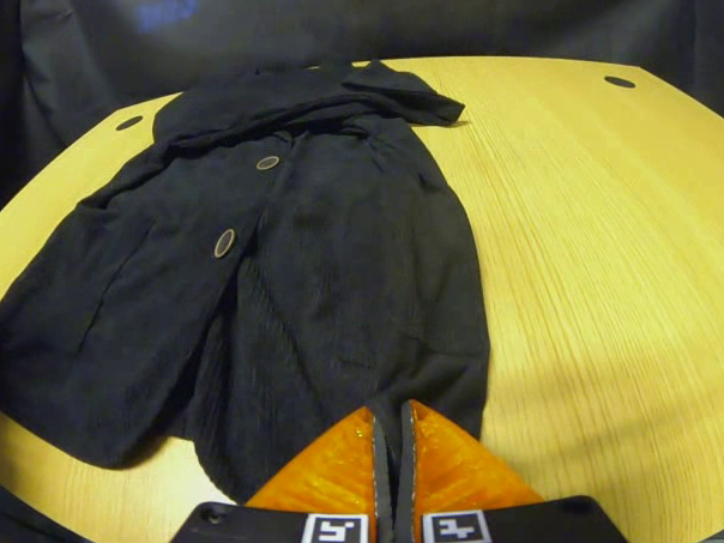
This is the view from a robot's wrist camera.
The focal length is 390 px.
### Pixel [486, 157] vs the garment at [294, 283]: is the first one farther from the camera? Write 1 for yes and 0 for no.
1

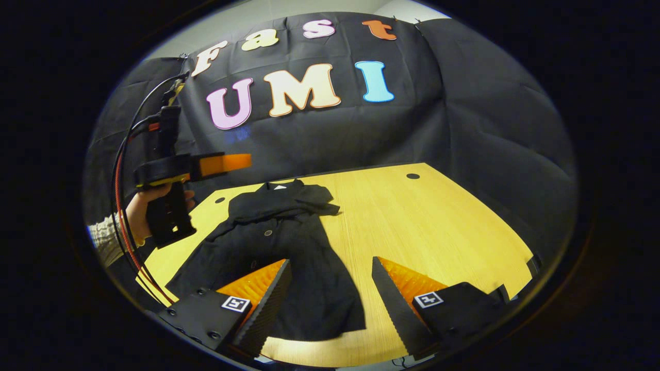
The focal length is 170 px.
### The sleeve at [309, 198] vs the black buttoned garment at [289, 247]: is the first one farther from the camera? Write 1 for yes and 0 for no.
1

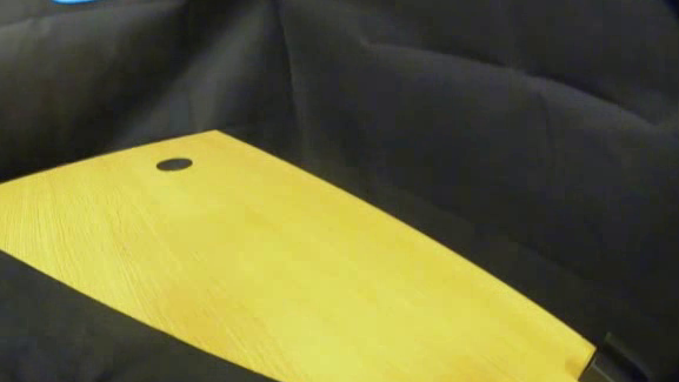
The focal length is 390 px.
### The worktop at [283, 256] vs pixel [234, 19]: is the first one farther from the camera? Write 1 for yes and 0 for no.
0

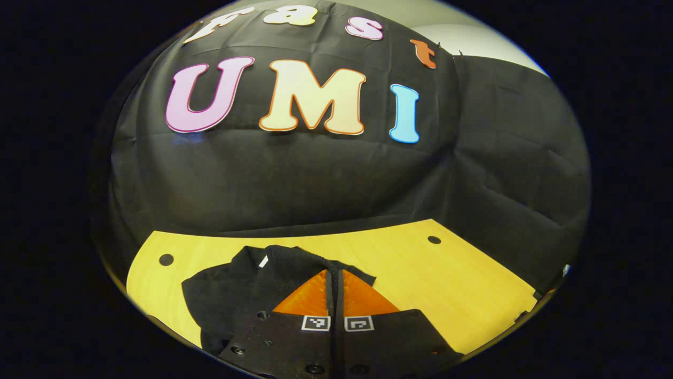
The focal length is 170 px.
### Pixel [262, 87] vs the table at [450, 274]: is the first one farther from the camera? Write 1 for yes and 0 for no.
1

